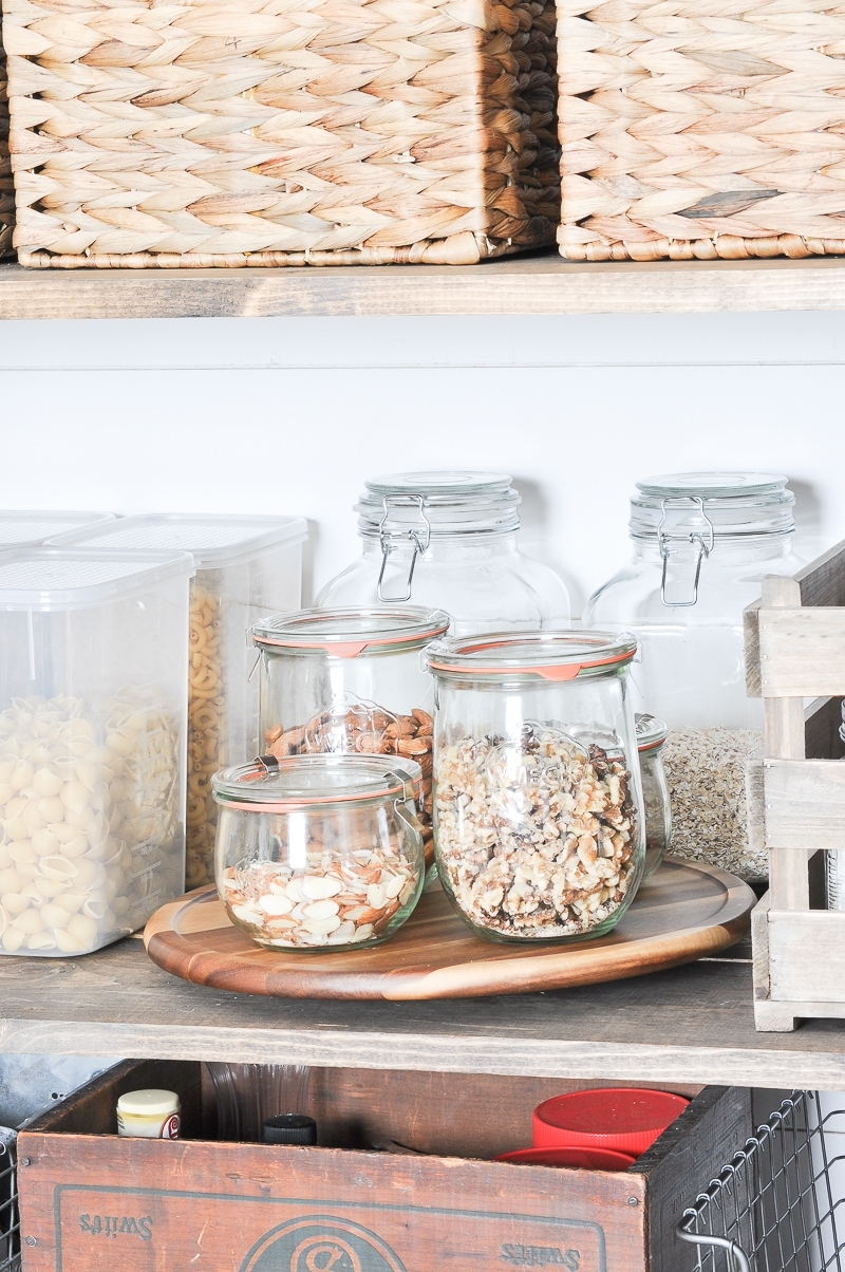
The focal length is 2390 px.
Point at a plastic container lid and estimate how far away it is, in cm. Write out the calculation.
Location: (192, 536)
Edges: (50, 541), (306, 536)
Size in the image = √((306 - 50)² + (541 - 536)²) = 256 px
True size ≈ 15.6 cm
Depth = focal length × true size / size in the image = 2390 × 15.6 / 256 = 145.6 cm
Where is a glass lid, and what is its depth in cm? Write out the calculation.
Location: (531, 654)
Edges: (427, 659), (635, 652)
Size in the image = √((635 - 427)² + (659 - 652)²) = 208 px
True size ≈ 10.6 cm
Depth = focal length × true size / size in the image = 2390 × 10.6 / 208 = 121.8 cm
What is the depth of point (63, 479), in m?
1.552
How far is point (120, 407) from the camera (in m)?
1.529
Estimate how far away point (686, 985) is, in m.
1.215
